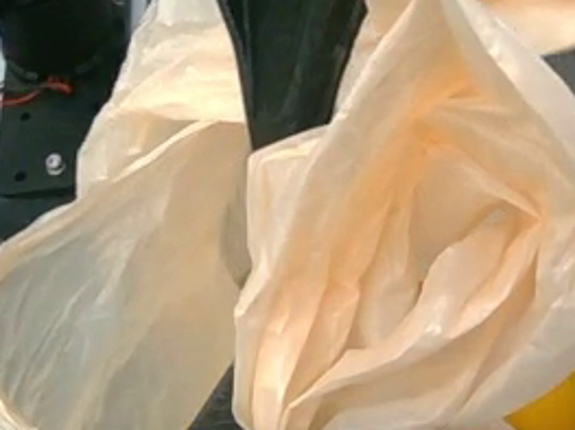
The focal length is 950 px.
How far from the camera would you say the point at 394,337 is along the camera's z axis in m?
0.097

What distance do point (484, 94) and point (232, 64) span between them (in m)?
0.113

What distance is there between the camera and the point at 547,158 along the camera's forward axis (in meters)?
0.095

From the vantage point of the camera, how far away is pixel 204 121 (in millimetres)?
196

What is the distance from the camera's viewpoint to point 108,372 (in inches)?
7.36

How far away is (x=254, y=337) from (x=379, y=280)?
0.57 inches

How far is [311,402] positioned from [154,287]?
10.1 cm

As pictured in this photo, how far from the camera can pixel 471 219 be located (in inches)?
3.97

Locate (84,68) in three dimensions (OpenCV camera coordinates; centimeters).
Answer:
(-11.0, -7.9, 51.9)

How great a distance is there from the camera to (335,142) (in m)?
0.098

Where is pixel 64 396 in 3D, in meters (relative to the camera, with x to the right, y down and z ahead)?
(-0.044, 0.036, 0.184)

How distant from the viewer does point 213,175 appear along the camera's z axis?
19.1cm

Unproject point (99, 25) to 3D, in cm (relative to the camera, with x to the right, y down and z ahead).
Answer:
(-10.1, -10.1, 51.2)

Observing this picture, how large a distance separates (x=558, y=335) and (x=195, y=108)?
0.404 feet

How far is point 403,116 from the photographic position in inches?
3.90

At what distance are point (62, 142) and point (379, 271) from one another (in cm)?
42.8

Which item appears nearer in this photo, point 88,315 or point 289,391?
point 289,391

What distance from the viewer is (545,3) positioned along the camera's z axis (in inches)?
5.19
